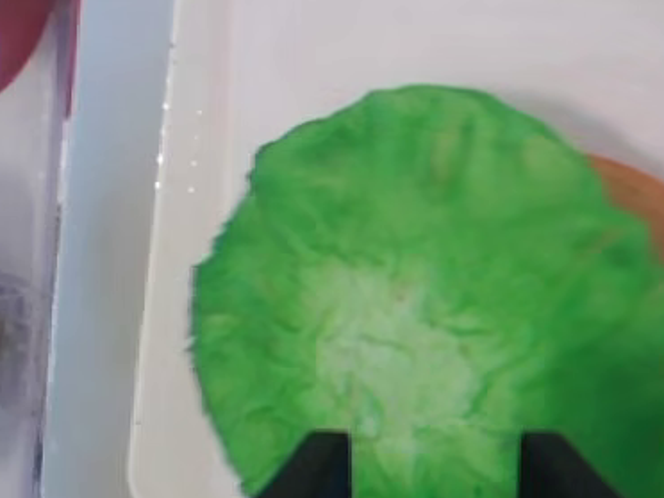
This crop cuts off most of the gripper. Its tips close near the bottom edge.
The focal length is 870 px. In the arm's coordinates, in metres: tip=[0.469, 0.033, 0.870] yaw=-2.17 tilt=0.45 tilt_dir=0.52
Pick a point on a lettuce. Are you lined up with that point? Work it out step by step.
Lettuce: at (448, 347)
Where the gripper would land: (555, 381)
Offset right in the image ≈ -0.025 m
Offset up in the image ≈ 0.005 m
Image right, in the arm's axes = (cos(yaw), sin(yaw)) = (cos(-2.17), sin(-2.17)) = (-0.564, -0.826)
Image up, in the arm's axes = (-sin(yaw), cos(yaw)) = (0.826, -0.564)
Move = offset right × image right + offset up × image up = -0.025 × (-0.564, -0.826) + 0.005 × (0.826, -0.564) = (0.018, 0.018) m
Goal = tip + move = (0.469, 0.033) + (0.018, 0.018) = (0.487, 0.051) m
Distance to move = √(0.018² + 0.018²) = 0.025 m
Lined up (within 0.02 m)? 0.025 ≥ 0.02, so no
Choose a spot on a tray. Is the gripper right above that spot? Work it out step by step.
Tray: at (129, 445)
Where the gripper would land: (555, 381)
Offset right in the image ≈ -0.134 m
Offset up in the image ≈ -0.040 m
Image right, in the arm's axes = (cos(yaw), sin(yaw)) = (cos(-2.17), sin(-2.17)) = (-0.564, -0.826)
Image up, in the arm's axes = (-sin(yaw), cos(yaw)) = (0.826, -0.564)
Move = offset right × image right + offset up × image up = -0.134 × (-0.564, -0.826) + (-0.040) × (0.826, -0.564) = (0.043, 0.133) m
Goal = tip + move = (0.469, 0.033) + (0.043, 0.133) = (0.512, 0.166) m
Distance to move = √(0.043² + 0.133²) = 0.140 m
Lined up (within 0.02 m)? 0.140 ≥ 0.02, so no
